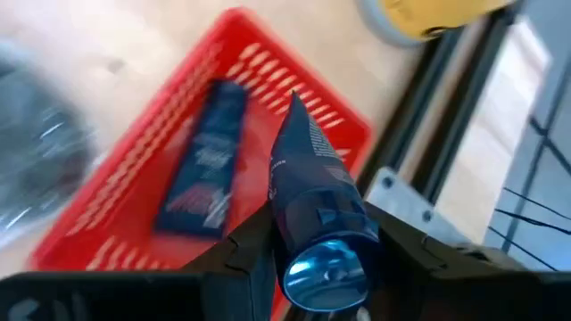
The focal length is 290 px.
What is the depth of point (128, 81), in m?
0.182
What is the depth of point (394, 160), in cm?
26.0
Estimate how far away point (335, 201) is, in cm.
7.8
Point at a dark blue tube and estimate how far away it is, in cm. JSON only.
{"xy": [303, 169], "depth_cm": 8.9}
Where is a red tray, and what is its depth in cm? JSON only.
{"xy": [134, 223], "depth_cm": 18.0}
